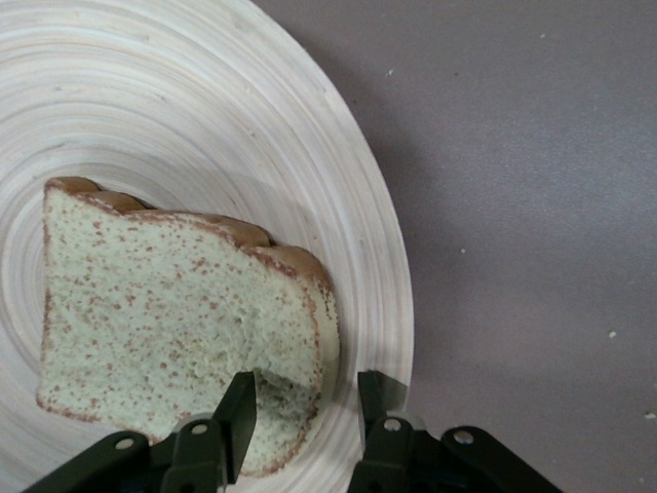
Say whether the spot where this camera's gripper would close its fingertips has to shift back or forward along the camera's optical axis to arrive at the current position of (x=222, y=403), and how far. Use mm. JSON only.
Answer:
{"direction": "back", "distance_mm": 29}

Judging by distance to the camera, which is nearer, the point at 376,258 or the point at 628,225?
the point at 376,258

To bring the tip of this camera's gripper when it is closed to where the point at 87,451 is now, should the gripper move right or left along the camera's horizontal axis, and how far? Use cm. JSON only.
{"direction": "left", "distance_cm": 5.4}

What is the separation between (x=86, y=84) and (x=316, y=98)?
0.342 feet

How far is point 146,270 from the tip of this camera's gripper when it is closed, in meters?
0.085

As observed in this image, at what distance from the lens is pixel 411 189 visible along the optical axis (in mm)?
183

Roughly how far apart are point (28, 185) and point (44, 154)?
19mm

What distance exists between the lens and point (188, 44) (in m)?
0.149

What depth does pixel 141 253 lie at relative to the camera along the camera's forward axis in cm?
16.9

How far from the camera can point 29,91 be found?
0.565 ft

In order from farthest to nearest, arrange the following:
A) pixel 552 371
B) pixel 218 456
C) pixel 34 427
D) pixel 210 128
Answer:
pixel 34 427, pixel 552 371, pixel 210 128, pixel 218 456

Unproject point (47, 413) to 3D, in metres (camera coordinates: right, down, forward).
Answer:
(-0.151, 0.088, 0.210)

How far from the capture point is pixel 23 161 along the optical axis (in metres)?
0.187

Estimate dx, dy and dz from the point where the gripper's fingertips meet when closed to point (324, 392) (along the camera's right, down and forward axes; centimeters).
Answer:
(0.8, -0.2, -0.4)

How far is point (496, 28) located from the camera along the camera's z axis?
165 millimetres

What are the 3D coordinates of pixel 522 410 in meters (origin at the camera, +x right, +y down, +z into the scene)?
(0.094, 0.079, 0.193)

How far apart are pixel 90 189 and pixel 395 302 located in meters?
0.145

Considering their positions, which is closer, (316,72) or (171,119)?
(316,72)

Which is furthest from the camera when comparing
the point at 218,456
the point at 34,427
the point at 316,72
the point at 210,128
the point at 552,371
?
the point at 34,427

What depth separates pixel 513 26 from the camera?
0.164m

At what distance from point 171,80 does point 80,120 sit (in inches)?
2.05

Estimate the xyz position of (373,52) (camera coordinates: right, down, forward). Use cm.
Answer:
(1.9, -8.6, 17.5)

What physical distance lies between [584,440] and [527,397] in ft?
0.112

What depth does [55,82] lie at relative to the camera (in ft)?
0.554

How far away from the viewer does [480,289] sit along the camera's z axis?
0.610 ft

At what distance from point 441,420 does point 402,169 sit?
0.417ft
